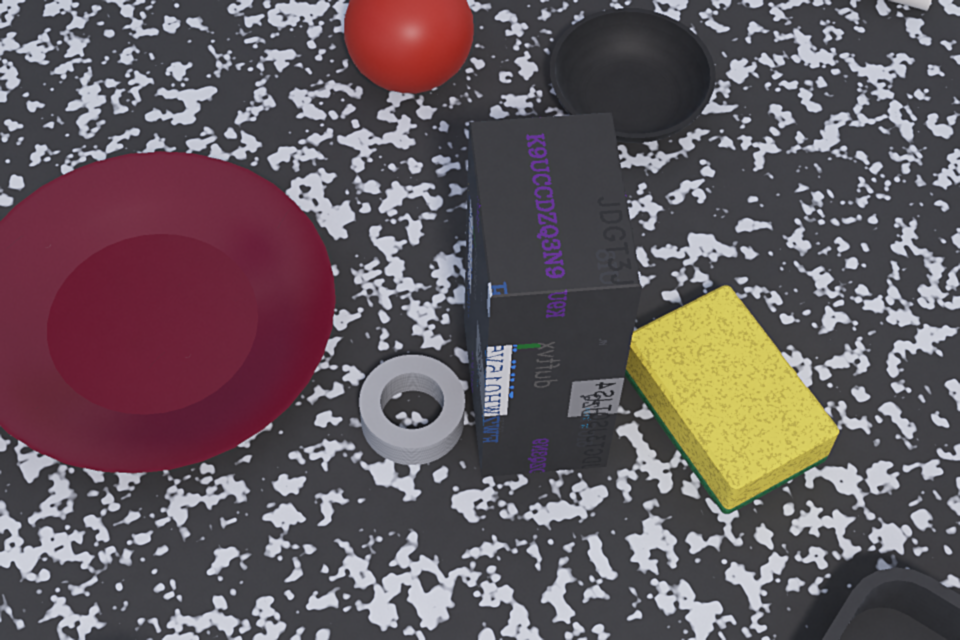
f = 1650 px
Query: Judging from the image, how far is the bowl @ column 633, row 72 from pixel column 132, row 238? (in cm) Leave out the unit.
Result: 29.9
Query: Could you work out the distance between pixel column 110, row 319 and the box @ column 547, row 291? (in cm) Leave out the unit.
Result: 28.7
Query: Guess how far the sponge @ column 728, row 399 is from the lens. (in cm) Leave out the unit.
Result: 80.9
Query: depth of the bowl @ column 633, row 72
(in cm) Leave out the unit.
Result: 94.9
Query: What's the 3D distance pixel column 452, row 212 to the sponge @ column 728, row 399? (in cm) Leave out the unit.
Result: 19.2
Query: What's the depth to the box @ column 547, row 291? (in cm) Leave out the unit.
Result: 67.4
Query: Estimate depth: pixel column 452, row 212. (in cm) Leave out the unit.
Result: 90.2
